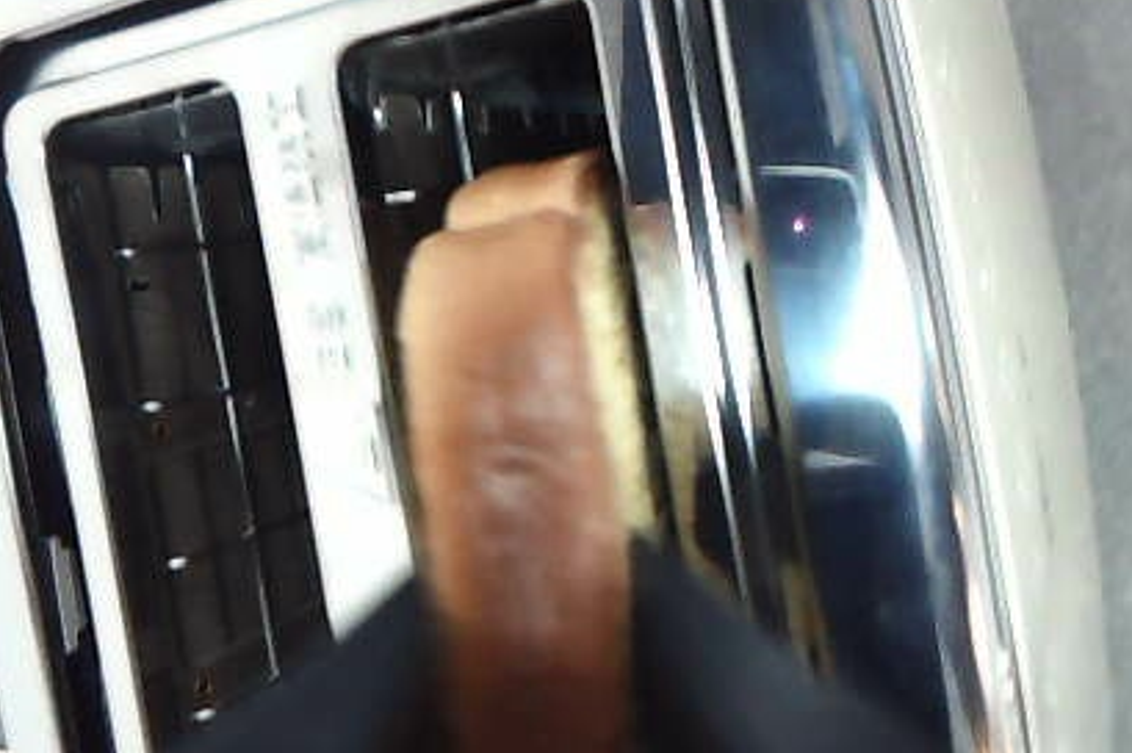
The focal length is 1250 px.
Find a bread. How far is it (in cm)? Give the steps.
Position in the image: (530, 452)
Endpoints: (431, 586), (626, 564)
Apparent span = √((626 - 431)² + (586 - 564)²) = 196 px
Actual span ≈ 1.7 cm
Depth = focal length · actual span / apparent span = 1250 · 1.7 / 196 = 10.8 cm
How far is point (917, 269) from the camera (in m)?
0.140
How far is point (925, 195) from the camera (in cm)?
14.4
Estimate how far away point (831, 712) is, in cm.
9.1
